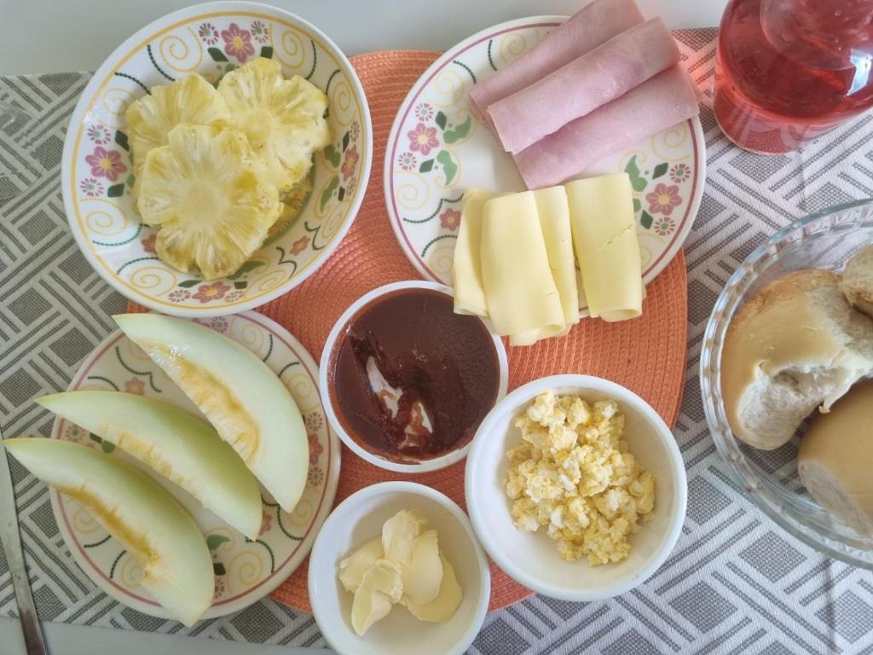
Input: Range to the orange woven placemat? Answer in inches.
Output: About 27.2 in.
Input: I want to know how far the white plate with floral rim seen at [481, 159] is from the white bowl seen at [538, 546]. Answer in inches.
Output: About 9.7 in.
Input: how far away is the orange woven placemat seen at [385, 260] from the green melon wedge seen at [170, 449]
Answer in inches.
Output: About 7.1 in.
